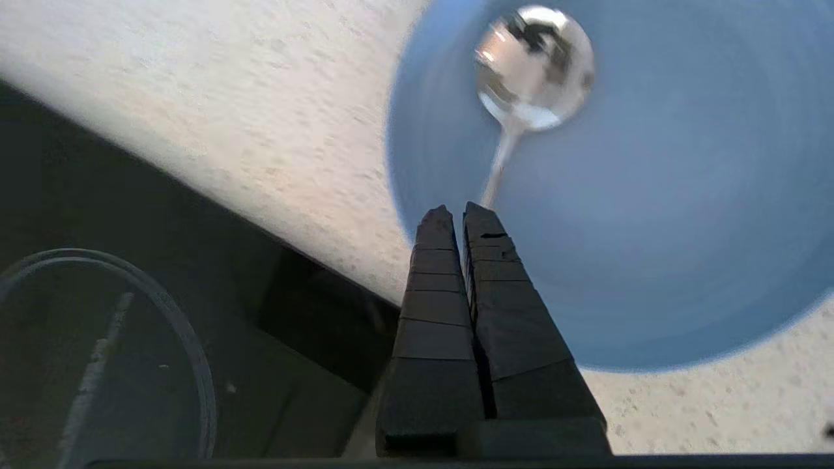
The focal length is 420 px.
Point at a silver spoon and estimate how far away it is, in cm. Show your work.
Position in the image: (534, 54)
Endpoints: (486, 107), (581, 104)
Size in pixels = √((581 - 486)² + (107 - 104)²) = 95 px
True size ≈ 4.1 cm
Depth = focal length × true size / size in pixels = 420 × 4.1 / 95 = 18.1 cm
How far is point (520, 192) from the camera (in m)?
0.200
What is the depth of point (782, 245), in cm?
17.0
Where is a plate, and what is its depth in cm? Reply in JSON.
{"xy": [664, 202], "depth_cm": 18.6}
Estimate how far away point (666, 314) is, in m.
0.180
